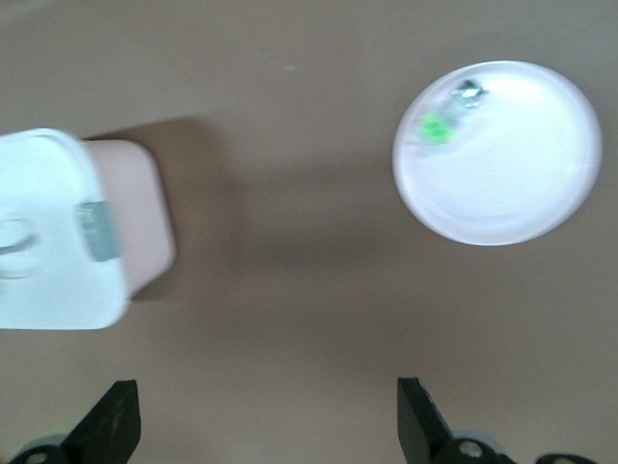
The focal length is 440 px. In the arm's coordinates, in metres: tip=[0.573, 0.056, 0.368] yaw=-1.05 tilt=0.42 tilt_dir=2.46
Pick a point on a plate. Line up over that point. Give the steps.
Plate: at (497, 166)
Where the gripper would land: (410, 202)
Offset right in the picture ≈ 0.085 m
Offset up in the picture ≈ 0.042 m
Picture right, in the arm's axes = (cos(yaw), sin(yaw)) = (cos(-1.05), sin(-1.05)) = (0.498, -0.867)
Picture up, in the arm's axes = (-sin(yaw), cos(yaw)) = (0.867, 0.498)
Move = offset right × picture right + offset up × picture up = 0.085 × (0.498, -0.867) + 0.042 × (0.867, 0.498) = (0.079, -0.053) m
Goal = tip + move = (0.573, 0.056) + (0.079, -0.053) = (0.652, 0.003) m
Length of the move = √(0.079² + (-0.053)²) = 0.095 m
Lined up to begin with (within 0.02 m)? 0.095 ≥ 0.02, so no
